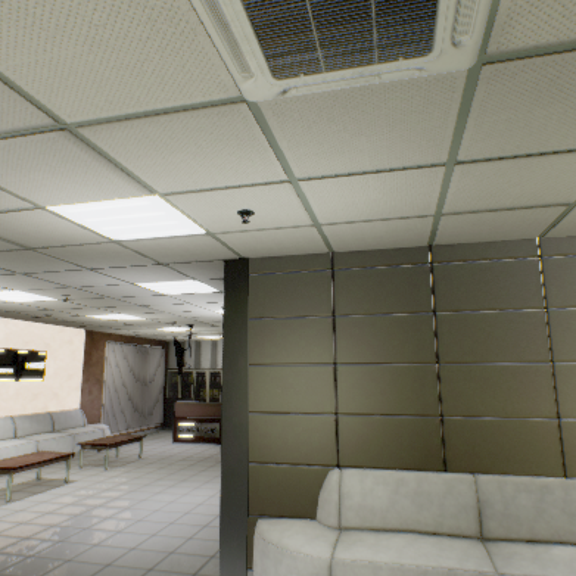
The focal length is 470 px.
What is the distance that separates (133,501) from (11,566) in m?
2.67

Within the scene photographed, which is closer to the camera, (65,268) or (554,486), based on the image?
(554,486)

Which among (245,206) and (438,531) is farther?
(438,531)

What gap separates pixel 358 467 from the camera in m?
4.67

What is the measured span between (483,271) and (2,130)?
4.19 m

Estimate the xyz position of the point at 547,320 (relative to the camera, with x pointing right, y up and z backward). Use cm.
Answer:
(243, -30, -453)

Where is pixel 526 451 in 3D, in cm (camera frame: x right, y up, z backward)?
(216, -148, -438)

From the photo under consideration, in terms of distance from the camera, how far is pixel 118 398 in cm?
1459

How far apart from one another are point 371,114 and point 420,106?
9.2 inches

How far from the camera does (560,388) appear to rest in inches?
174

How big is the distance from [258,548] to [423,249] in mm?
3250

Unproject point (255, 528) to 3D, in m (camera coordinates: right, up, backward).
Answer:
(-0.32, -2.29, -4.52)

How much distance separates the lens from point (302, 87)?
2.05 metres

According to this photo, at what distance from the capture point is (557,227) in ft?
14.2

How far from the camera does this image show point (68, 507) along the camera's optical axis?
720cm

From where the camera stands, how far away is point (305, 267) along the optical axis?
5.14m

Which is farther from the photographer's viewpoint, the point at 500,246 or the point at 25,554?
the point at 25,554

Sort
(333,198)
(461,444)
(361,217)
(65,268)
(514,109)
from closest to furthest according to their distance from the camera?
(514,109) → (333,198) → (361,217) → (461,444) → (65,268)

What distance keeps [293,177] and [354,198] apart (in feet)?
1.90

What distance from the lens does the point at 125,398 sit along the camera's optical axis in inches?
593

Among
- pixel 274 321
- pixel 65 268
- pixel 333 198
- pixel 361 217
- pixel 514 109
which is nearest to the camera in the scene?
pixel 514 109

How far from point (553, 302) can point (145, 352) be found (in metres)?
14.2

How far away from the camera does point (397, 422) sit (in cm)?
466
